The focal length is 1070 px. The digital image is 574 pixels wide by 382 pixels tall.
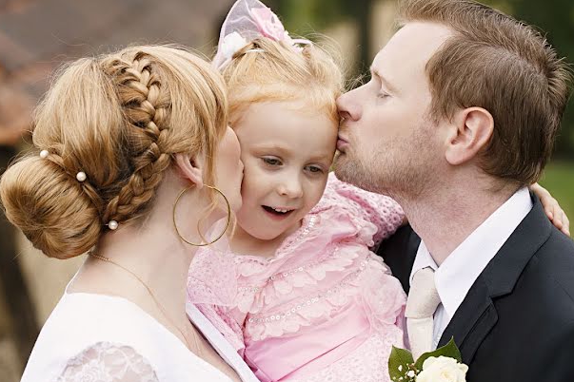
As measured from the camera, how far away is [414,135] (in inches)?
116

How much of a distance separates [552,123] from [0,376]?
3214 millimetres

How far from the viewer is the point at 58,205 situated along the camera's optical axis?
2.32 metres

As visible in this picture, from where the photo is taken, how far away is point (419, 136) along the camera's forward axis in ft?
9.65

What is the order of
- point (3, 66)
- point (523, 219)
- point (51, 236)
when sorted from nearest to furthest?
point (51, 236)
point (523, 219)
point (3, 66)

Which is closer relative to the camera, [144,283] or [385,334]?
[144,283]

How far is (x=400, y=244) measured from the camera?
3325 mm

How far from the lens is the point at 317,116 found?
2.96 metres

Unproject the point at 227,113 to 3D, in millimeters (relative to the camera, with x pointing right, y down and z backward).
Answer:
(-144, -190, -2620)

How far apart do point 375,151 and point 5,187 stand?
3.44 feet

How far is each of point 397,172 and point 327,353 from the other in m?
0.53

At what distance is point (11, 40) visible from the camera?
4.27 m

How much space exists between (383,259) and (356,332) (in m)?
0.38

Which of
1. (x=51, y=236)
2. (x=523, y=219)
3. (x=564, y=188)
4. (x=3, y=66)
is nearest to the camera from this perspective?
(x=51, y=236)

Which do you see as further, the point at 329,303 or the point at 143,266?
the point at 329,303

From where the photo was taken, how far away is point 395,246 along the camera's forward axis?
10.9ft

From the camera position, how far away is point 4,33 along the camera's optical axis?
14.1 feet

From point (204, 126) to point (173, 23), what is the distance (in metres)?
3.14

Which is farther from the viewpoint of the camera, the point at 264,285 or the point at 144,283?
the point at 264,285

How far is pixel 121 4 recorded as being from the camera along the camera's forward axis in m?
5.29

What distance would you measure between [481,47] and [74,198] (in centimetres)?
121

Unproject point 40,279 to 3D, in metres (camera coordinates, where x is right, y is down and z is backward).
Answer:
(-1.17, 0.42, -5.08)

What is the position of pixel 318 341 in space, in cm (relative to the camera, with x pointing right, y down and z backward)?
(9, 41, -291)
